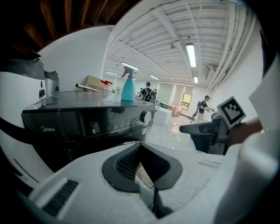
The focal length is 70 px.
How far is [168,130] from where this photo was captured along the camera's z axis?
2.396 meters

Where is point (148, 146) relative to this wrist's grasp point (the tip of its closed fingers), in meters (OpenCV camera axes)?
(0.005, 0.000, -0.020)

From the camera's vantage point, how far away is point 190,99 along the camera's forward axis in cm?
441.1

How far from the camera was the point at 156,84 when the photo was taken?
18.670 feet

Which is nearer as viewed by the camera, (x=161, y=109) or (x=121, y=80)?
(x=161, y=109)

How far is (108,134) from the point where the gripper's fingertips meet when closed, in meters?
0.165

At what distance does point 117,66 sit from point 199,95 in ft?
21.018

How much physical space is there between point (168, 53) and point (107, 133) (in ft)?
10.500

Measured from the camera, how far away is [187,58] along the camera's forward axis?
1694 mm

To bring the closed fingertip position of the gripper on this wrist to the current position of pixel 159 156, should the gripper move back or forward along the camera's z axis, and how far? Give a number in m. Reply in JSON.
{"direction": "back", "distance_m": 0.046}

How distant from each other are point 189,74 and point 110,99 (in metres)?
4.800

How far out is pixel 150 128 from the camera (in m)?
0.433

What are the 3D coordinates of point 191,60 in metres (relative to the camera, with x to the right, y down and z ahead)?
(1.712, -1.631, 1.532)

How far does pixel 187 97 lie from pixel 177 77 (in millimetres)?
1800

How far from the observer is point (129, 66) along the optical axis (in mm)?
3371

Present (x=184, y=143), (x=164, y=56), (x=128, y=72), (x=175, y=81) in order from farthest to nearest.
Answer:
(x=175, y=81)
(x=164, y=56)
(x=184, y=143)
(x=128, y=72)

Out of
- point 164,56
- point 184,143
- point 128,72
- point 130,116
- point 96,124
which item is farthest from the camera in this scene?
point 164,56

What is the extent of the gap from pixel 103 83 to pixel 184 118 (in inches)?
199.41

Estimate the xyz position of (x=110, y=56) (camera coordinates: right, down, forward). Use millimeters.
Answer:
(-1537, -2852, 2729)

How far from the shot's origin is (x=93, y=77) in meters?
1.155

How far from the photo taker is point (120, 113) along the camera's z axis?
233 millimetres

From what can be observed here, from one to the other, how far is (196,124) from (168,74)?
200.61 inches

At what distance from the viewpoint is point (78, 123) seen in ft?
0.468

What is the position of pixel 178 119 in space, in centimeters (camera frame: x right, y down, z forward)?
(242.4, 55.4, 381.6)

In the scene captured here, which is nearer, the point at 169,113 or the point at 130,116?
the point at 130,116

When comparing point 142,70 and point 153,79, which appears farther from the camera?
point 153,79

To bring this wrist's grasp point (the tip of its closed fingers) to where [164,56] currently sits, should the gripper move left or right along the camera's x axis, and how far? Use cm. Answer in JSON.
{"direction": "right", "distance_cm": 105.1}
